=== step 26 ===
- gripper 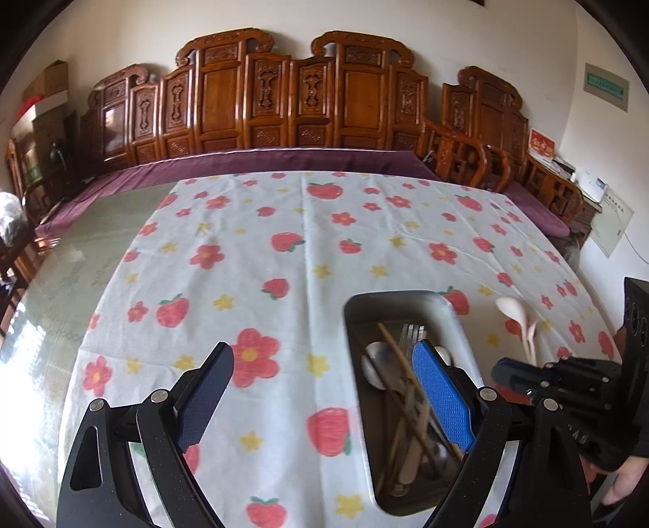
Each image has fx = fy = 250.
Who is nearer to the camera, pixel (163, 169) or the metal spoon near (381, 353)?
metal spoon near (381, 353)
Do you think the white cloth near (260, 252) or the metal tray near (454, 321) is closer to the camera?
metal tray
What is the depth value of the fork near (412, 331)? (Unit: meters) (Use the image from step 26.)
0.25
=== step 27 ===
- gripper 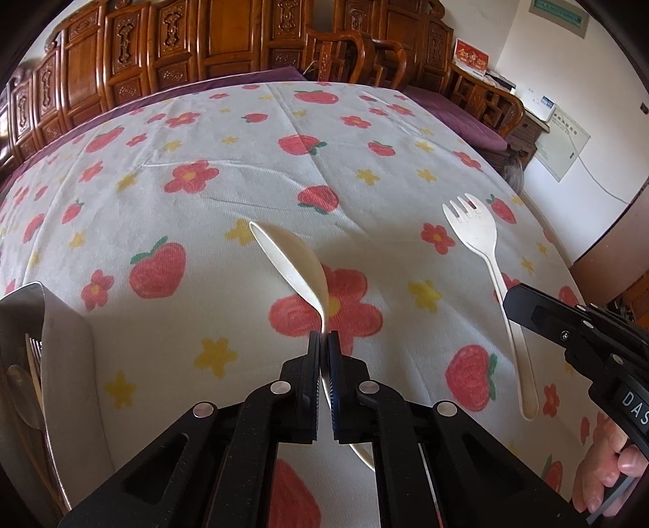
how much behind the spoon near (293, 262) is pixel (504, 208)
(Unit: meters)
0.13
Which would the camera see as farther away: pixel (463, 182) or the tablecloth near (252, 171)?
pixel (463, 182)
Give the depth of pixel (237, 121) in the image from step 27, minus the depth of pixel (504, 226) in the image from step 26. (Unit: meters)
-0.22
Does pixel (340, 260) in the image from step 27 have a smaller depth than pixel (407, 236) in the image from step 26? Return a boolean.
True
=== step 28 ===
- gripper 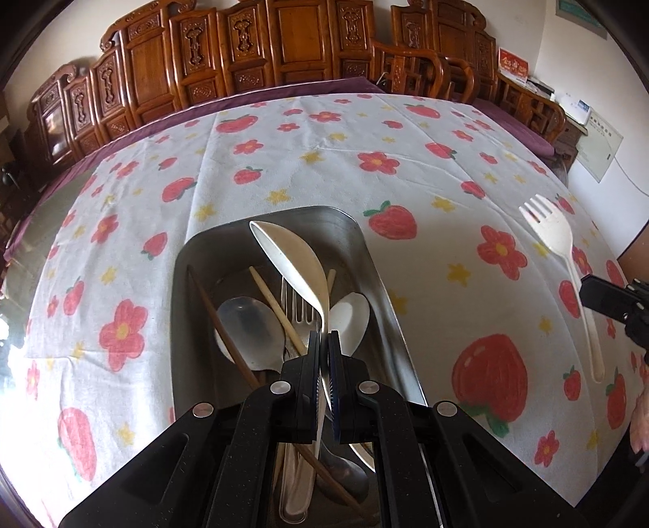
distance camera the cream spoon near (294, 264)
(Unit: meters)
0.13
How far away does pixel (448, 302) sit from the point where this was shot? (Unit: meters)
0.19
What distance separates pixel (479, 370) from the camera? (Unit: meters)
0.15
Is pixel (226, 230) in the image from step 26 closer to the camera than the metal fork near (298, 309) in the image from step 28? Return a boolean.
False
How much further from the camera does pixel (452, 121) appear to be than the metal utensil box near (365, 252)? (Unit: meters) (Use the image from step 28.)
0.26
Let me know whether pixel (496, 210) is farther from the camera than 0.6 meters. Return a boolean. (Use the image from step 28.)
False
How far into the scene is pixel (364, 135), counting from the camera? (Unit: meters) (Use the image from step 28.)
0.33
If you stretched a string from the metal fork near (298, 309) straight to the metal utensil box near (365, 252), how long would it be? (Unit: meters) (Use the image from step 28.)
0.06
